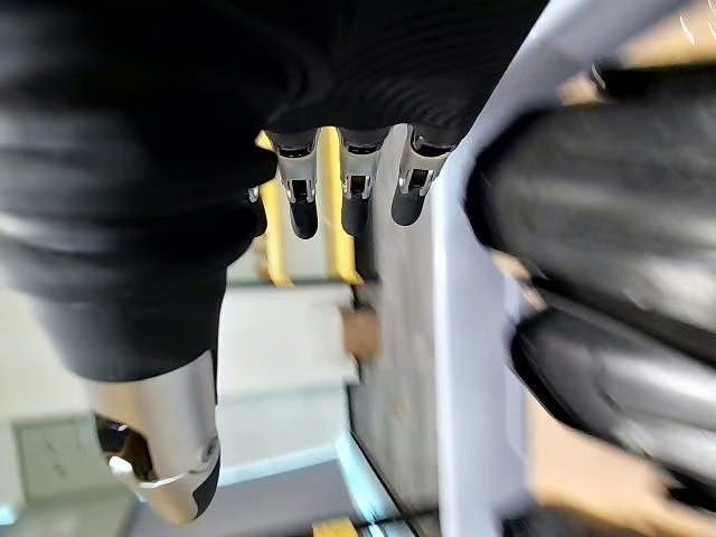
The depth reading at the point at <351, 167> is 0.140 metres.
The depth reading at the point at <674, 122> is 0.193 metres.
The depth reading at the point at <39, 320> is 0.058 metres.
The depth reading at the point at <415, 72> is 0.068 metres.
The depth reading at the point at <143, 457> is 0.072 metres.
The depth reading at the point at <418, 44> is 0.061 metres.
